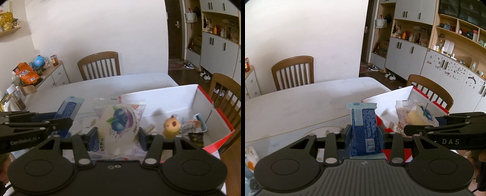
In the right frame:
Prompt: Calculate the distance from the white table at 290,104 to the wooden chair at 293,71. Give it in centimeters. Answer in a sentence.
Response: The straight-line distance between the white table at 290,104 and the wooden chair at 293,71 is 76.2cm.

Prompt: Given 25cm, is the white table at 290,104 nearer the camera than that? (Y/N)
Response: N

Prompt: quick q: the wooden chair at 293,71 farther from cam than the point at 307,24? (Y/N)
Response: Y

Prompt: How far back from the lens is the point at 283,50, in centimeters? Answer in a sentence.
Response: The z-distance from the camera to the point at 283,50 is 81.6cm.

